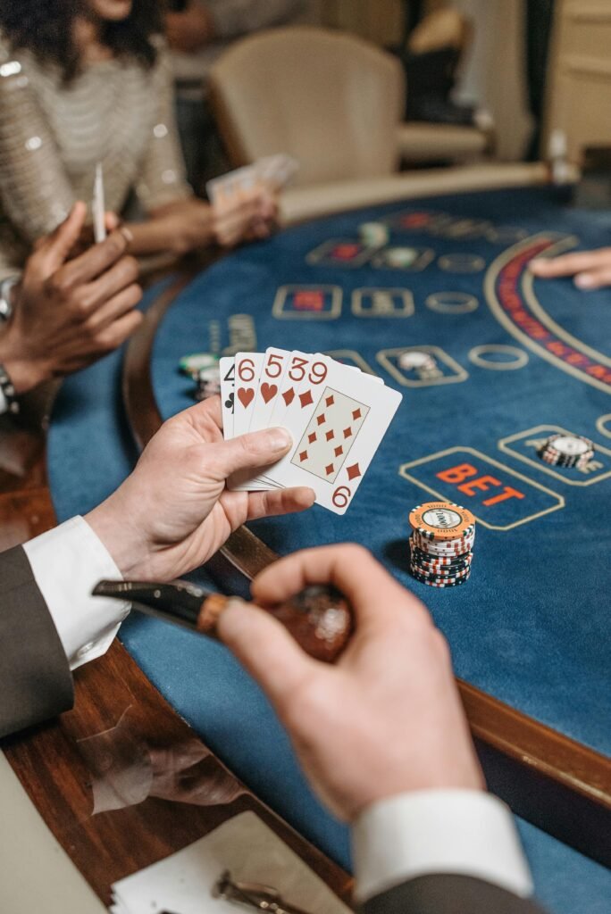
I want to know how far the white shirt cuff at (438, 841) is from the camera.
Roughly 60.9 centimeters.
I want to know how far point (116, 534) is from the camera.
Roughly 83.5 centimeters.
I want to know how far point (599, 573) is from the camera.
Roughly 88.0 centimeters.
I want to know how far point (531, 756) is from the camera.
Roughly 73.1 centimeters.
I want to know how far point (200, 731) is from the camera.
Roughly 80.5 centimeters.
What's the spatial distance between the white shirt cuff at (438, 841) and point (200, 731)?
Roughly 23.5 centimeters in a straight line.
